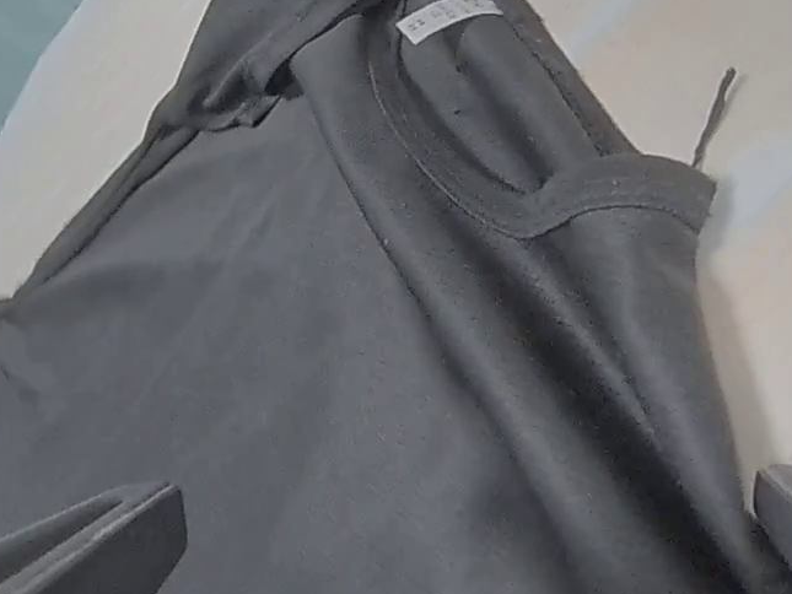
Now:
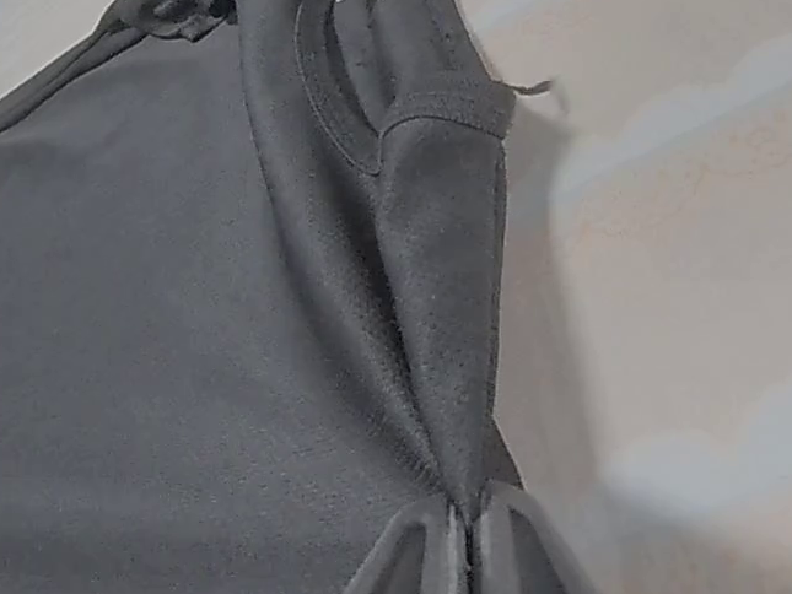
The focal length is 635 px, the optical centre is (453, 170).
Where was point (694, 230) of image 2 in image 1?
out of view
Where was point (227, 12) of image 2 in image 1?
[286, 88]
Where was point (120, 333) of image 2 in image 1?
[274, 470]
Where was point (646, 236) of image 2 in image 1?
out of view
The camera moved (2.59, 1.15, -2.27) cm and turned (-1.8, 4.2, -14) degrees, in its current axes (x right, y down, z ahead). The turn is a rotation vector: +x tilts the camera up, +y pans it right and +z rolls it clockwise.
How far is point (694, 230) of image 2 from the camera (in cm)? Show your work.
Same point in image 1: out of view, so can't triangulate
Estimated depth: about 12.8 cm
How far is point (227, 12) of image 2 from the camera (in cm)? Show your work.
Same point in image 1: (286, 88)
Lens distortion: too large to triangulate
Estimated depth: about 29.4 cm
